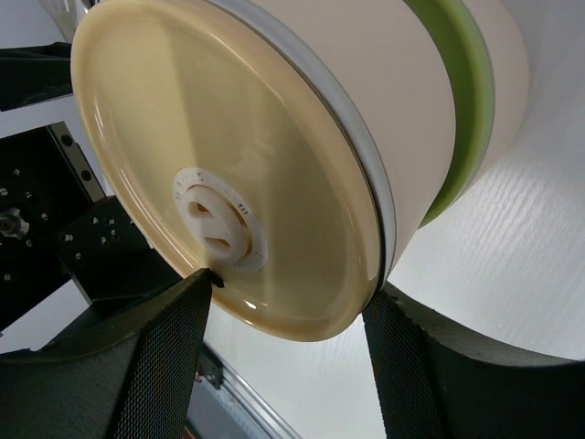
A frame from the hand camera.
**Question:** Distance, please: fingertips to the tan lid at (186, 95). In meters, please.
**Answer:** Roughly 0.083 meters

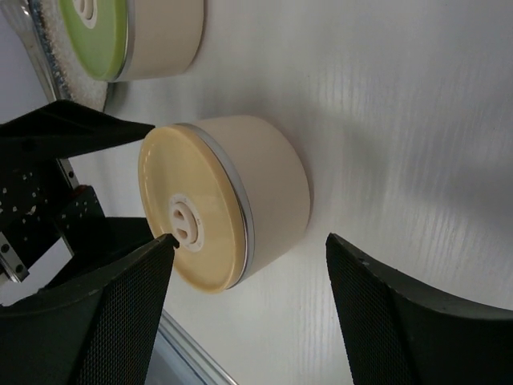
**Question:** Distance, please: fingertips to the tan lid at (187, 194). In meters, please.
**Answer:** Roughly 0.071 meters

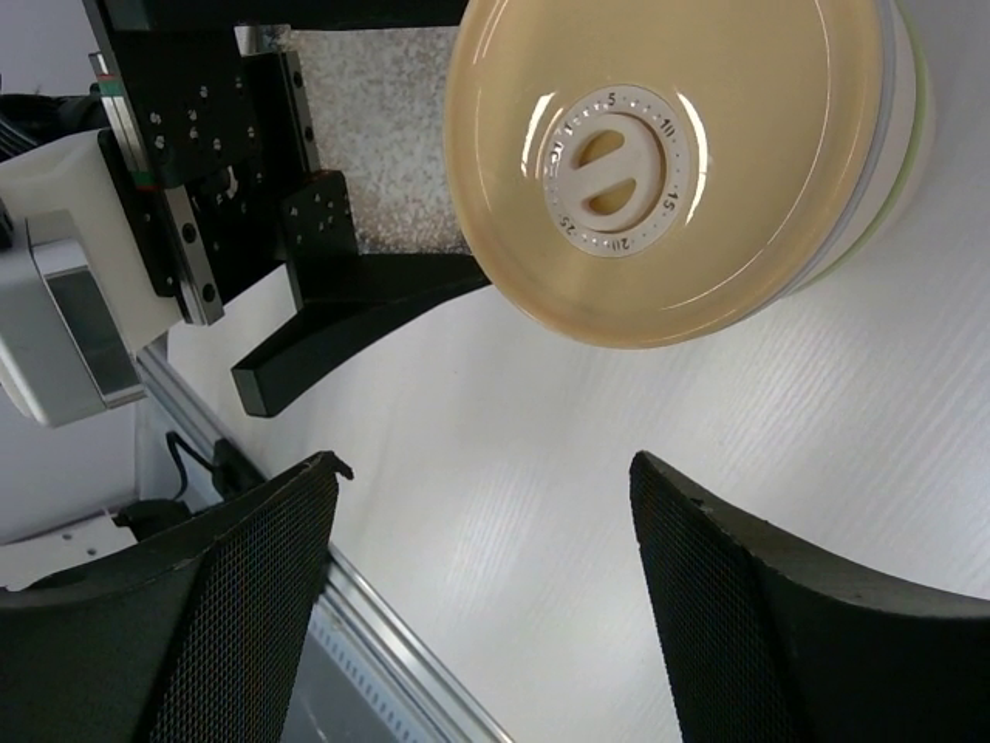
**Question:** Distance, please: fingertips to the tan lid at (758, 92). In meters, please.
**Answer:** Roughly 0.103 meters

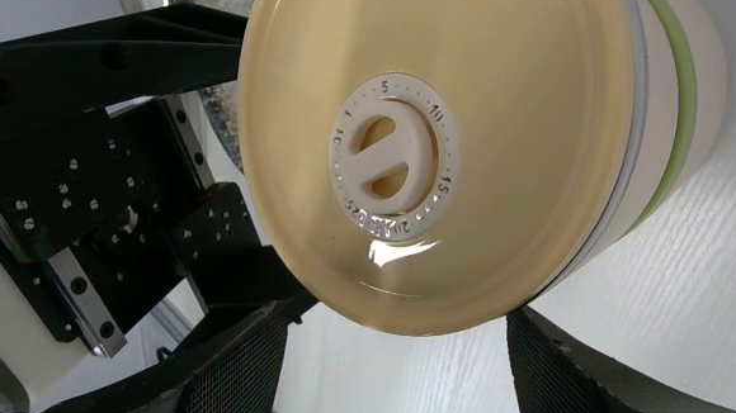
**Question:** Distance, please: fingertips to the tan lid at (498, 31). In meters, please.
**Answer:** Roughly 0.081 meters

